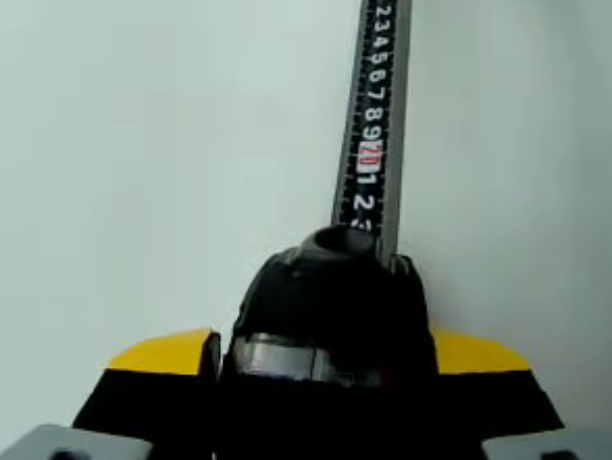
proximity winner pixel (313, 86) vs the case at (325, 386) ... The case at (325, 386)
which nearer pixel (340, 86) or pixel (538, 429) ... Pixel (538, 429)
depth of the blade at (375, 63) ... 20 centimetres
